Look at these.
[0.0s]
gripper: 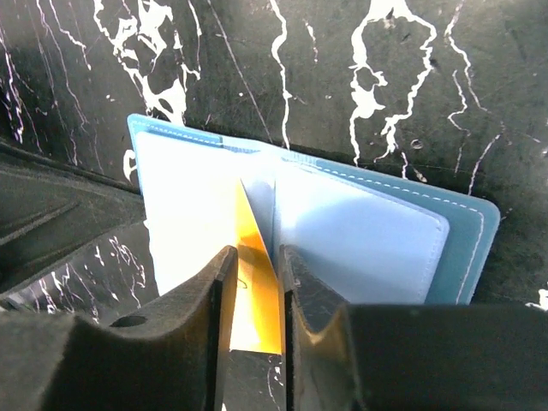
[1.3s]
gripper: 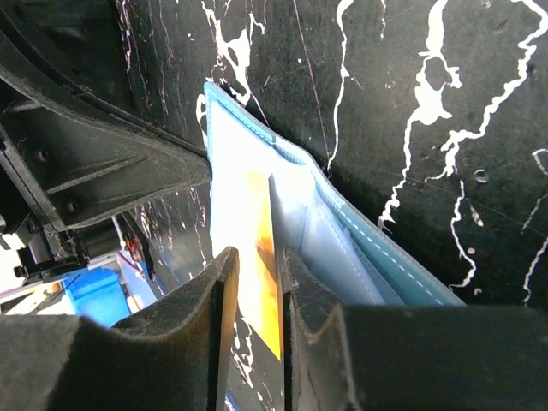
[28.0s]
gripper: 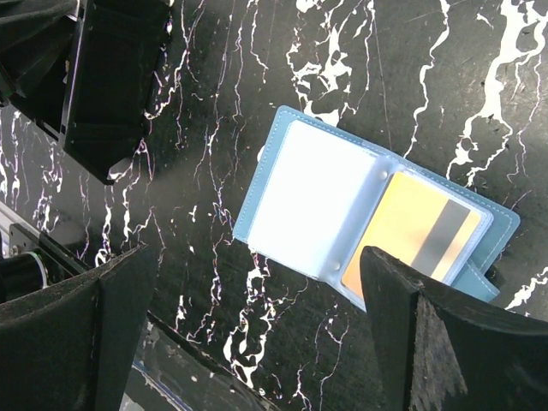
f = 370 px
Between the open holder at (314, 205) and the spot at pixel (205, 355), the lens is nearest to the open holder at (314, 205).
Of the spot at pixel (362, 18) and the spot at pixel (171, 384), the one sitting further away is the spot at pixel (171, 384).
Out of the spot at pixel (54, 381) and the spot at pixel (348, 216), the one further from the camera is the spot at pixel (348, 216).
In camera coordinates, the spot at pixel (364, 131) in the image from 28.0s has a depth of 24.2 centimeters.
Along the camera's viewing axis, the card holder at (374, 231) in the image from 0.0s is 12.6 centimeters out.
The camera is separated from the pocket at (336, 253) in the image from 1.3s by 12.4 centimeters.
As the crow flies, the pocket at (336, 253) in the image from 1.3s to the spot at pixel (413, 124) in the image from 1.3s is 5.0 centimeters.
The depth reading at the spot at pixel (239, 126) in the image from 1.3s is 15.9 centimeters.
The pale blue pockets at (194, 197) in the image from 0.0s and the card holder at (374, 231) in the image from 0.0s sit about 8.2 centimeters from each other.
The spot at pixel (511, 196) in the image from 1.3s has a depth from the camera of 7.9 centimeters.
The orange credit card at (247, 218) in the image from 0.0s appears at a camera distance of 15.5 centimeters.
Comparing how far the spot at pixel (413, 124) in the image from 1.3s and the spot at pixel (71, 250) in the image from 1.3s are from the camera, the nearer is the spot at pixel (413, 124) in the image from 1.3s.
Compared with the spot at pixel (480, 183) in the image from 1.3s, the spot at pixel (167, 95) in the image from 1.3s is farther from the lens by 15.1 centimeters.
